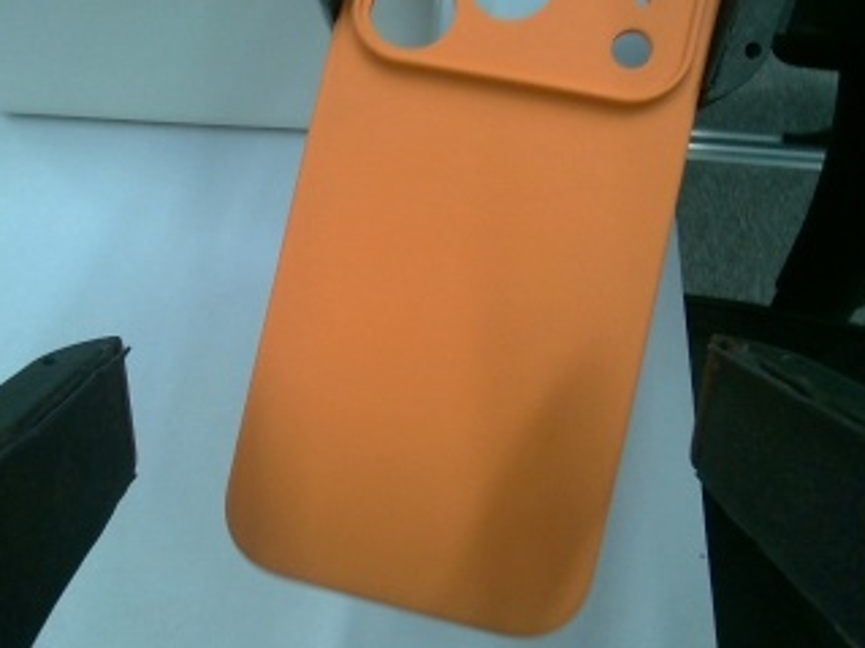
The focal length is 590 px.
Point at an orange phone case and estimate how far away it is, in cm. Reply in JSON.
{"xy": [443, 386], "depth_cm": 11.0}
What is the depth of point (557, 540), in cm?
10.8
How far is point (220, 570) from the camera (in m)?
0.20
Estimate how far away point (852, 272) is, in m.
0.43
